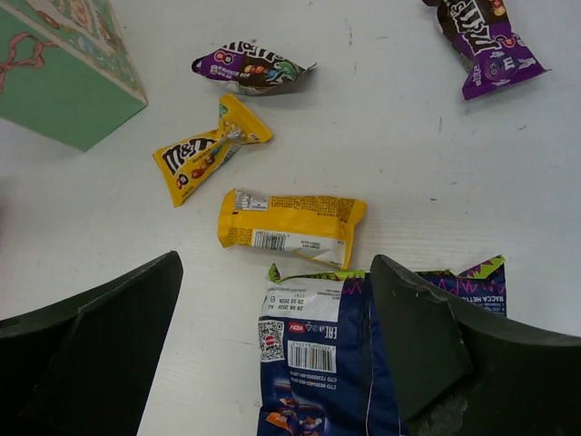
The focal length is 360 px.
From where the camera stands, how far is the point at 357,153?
33.3 cm

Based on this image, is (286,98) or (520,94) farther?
(286,98)

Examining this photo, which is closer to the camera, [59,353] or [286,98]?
[59,353]

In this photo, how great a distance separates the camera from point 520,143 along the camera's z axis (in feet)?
0.95

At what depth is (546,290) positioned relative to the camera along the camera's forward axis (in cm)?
26.2

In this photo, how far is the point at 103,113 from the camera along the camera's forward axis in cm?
41.7

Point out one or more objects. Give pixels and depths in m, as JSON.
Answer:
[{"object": "candy", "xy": [252, 68], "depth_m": 0.350}, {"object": "yellow packs", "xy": [204, 154], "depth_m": 0.349}, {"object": "bar", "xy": [486, 41], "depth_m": 0.292}, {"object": "big blue-purple bag", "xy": [336, 364], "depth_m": 0.246}]

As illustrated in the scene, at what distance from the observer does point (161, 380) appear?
350 millimetres

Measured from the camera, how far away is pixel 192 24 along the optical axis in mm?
441

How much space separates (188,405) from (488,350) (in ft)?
1.11

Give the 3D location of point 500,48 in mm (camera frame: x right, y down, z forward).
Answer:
(171, -143, 287)

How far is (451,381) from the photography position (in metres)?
0.08

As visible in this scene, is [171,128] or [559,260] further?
[171,128]

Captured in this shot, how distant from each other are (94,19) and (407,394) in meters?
0.51

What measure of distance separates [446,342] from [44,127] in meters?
0.47

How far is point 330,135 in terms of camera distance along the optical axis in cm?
34.6

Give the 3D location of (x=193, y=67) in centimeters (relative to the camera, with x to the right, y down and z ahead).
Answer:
(-10.1, -16.2, 36.8)
